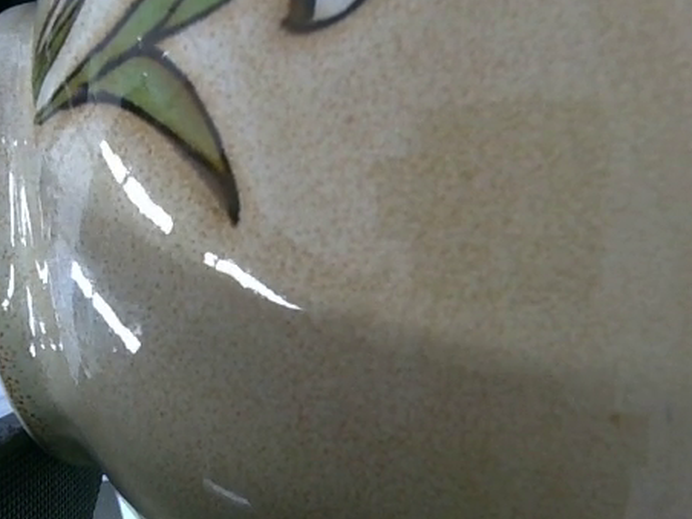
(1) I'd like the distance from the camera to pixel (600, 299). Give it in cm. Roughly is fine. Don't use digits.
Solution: Six centimetres
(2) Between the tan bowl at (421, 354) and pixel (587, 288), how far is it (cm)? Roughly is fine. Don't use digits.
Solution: Two centimetres
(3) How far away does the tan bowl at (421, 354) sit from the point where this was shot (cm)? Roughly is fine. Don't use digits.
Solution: Six centimetres
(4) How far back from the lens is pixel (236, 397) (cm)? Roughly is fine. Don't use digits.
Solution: Seven centimetres
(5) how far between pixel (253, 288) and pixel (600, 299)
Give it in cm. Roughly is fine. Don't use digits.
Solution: Four centimetres
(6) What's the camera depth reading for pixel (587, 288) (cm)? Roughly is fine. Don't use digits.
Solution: Six centimetres
